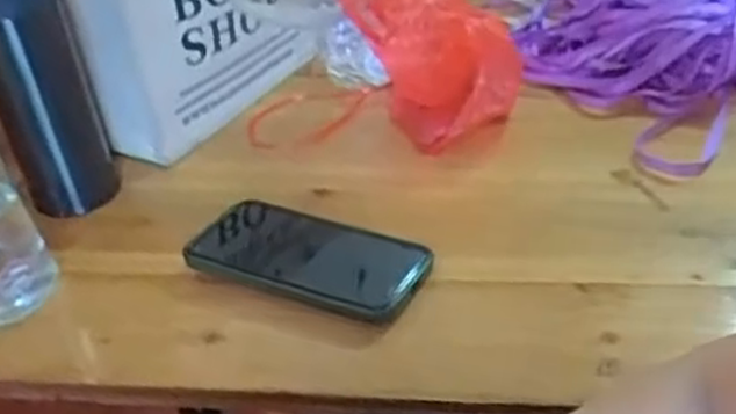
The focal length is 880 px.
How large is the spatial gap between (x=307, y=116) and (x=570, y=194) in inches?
10.64

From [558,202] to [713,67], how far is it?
0.724 ft

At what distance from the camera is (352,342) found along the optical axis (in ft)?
1.898

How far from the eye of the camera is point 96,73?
2.410 ft

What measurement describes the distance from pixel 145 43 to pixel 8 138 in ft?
0.407

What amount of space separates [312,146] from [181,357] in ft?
0.827

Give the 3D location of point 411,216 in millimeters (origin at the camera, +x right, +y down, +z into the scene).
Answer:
(34, 7, 671)

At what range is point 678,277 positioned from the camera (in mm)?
578

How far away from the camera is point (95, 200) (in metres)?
0.750

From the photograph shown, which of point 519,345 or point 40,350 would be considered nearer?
point 519,345

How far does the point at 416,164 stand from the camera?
2.413 ft

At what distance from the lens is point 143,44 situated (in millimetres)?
743

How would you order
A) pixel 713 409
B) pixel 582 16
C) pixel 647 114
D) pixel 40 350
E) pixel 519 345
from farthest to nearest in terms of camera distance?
pixel 582 16, pixel 647 114, pixel 40 350, pixel 519 345, pixel 713 409

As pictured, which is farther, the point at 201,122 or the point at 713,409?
the point at 201,122

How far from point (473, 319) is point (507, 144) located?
222mm

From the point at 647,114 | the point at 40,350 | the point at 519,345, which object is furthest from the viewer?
the point at 647,114

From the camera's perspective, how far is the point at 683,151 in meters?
0.721

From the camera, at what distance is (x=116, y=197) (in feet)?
2.423

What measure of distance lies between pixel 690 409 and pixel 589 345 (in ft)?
0.595

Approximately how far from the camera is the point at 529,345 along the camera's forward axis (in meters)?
0.553

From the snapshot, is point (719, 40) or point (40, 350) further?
point (719, 40)

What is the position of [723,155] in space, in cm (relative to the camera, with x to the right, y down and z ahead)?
(28.8, -4.1, 68.0)

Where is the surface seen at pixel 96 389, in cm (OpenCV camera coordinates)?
(-16.4, 11.2, 58.4)
